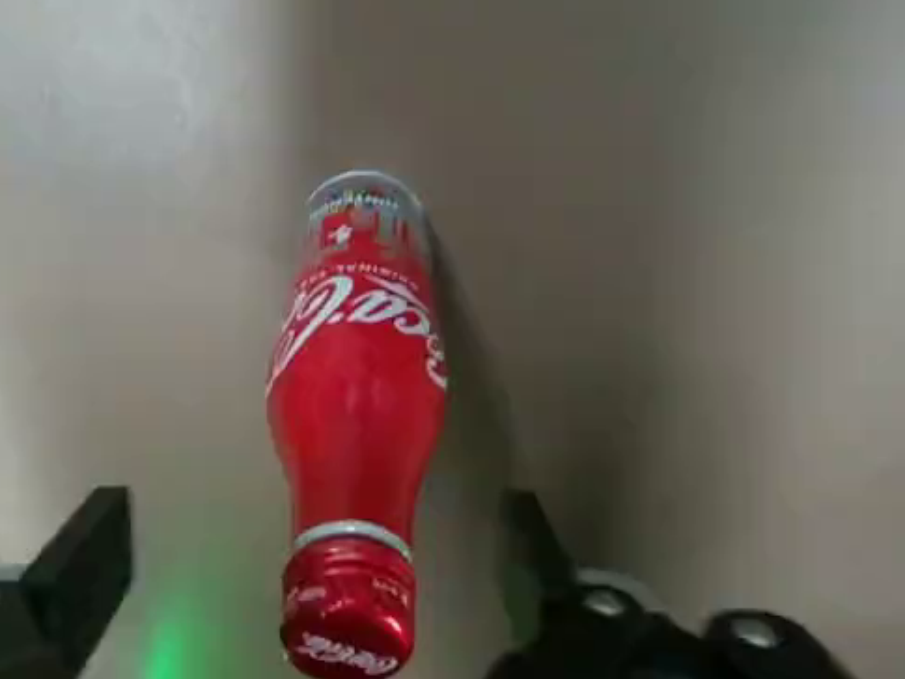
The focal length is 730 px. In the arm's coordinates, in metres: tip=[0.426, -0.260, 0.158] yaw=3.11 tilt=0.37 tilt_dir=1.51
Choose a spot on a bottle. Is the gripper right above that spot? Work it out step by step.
Bottle: at (355, 398)
Where the gripper would land: (326, 432)
Error right in the image ≈ 0.007 m
Error up in the image ≈ 0.002 m
Image right, in the arm's axes = (cos(yaw), sin(yaw)) = (cos(3.11), sin(3.11)) = (-1.000, 0.032)
Image up, in the arm's axes = (-sin(yaw), cos(yaw)) = (-0.032, -1.000)
Move = error right × image right + error up × image up = 0.007 × (-1.000, 0.032) + 0.002 × (-0.032, -1.000) = (-0.007, -0.002) m
Goal = tip + move = (0.426, -0.260) + (-0.007, -0.002) = (0.419, -0.262) m
Length of the move = √((-0.007)² + (-0.002)²) = 0.007 m
Lined up (within 0.02 m)? 0.007 < 0.02, so yes
